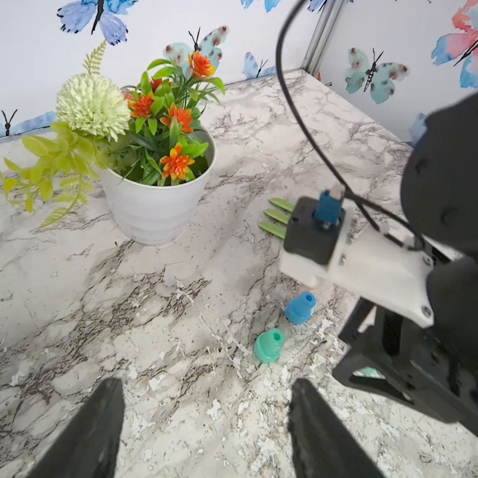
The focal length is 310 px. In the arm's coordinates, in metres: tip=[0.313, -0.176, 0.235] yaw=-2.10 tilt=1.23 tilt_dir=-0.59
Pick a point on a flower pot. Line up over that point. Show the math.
Flower pot: pixel (152, 212)
Going straight down, the gripper lands at: (154, 475)
Gap right in the image ≈ -0.026 m
Gap up in the image ≈ 0.193 m
Image right, in the arm's axes = (cos(yaw), sin(yaw)) = (cos(-2.10), sin(-2.10)) = (-0.505, -0.863)
Image up, in the arm's axes = (-sin(yaw), cos(yaw)) = (0.863, -0.505)
Move = gap right * image right + gap up * image up = -0.026 * (-0.505, -0.863) + 0.193 * (0.863, -0.505) = (0.180, -0.075) m
New position = tip + move = (0.313, -0.176) + (0.180, -0.075) = (0.493, -0.251) m
Length of the move = sqrt(0.180^2 + (-0.075)^2) = 0.195 m
Lined up already (within 0.02 m)? 0.195 >= 0.02, so no
